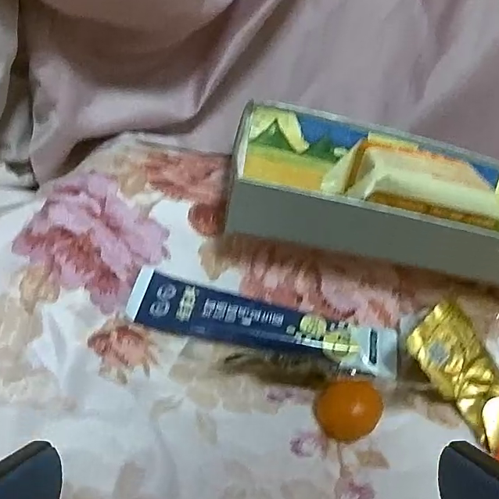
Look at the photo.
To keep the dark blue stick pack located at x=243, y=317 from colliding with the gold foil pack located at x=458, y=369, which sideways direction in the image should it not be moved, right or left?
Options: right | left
right
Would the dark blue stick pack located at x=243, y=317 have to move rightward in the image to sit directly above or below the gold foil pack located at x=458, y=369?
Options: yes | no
yes
